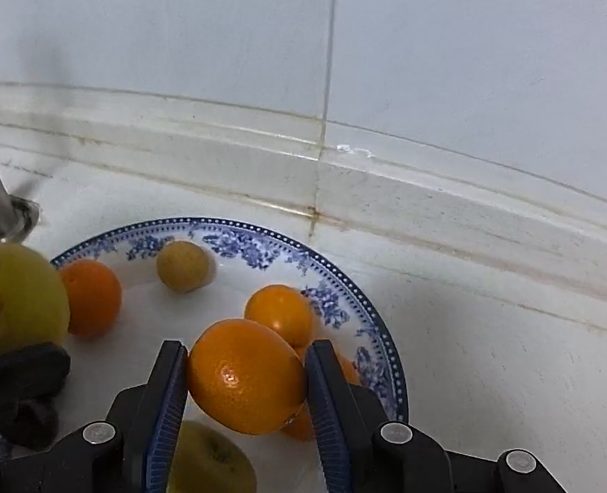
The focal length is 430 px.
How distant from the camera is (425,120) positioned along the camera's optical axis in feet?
0.740

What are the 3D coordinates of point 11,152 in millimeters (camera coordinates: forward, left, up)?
(314, 259, 84)

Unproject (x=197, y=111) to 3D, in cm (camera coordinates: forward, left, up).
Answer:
(26.2, 6.7, 8.8)

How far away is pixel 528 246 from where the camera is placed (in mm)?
244

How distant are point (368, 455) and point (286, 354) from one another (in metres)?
0.046

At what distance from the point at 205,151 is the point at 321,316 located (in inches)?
5.18

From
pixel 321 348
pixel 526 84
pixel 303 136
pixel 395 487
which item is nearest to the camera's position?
pixel 395 487

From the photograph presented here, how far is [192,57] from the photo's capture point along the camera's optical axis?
235 mm

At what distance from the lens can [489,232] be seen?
24.7cm

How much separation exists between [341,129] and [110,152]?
17.2cm

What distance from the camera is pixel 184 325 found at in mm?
212

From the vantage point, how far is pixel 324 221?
276 millimetres

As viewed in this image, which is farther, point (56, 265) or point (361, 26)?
point (56, 265)

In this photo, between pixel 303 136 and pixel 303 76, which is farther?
pixel 303 136

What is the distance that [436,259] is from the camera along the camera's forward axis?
0.855ft

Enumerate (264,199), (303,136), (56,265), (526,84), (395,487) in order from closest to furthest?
(395,487) < (526,84) < (56,265) < (303,136) < (264,199)

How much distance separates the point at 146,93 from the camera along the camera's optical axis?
0.263 metres

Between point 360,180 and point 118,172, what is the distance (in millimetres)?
180

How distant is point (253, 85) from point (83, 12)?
0.128 m

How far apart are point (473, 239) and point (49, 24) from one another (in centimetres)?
32.2

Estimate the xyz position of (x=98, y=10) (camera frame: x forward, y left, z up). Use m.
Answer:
(0.222, 0.127, 0.152)

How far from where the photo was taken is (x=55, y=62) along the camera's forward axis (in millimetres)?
260

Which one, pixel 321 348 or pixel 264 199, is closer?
pixel 321 348
